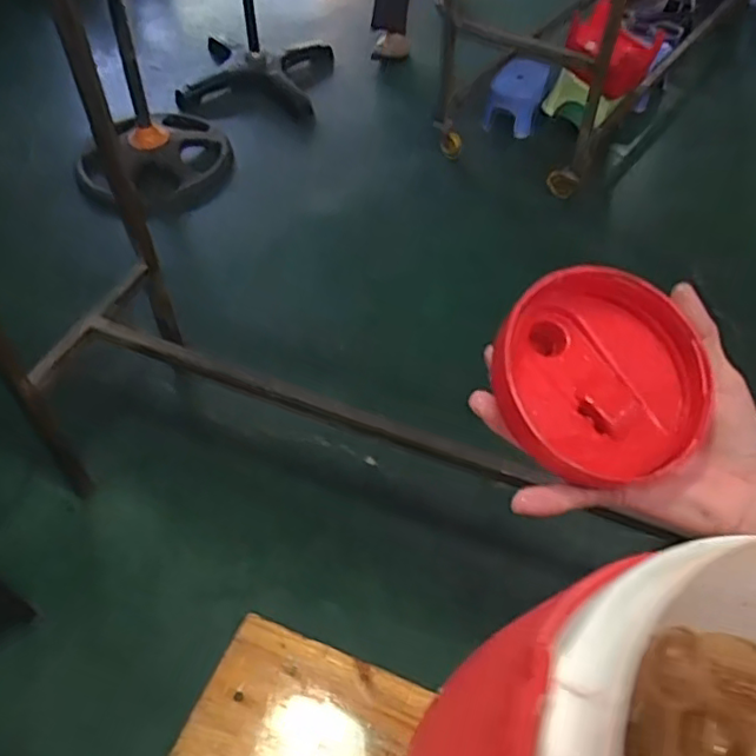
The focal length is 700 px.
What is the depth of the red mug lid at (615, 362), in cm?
35.0
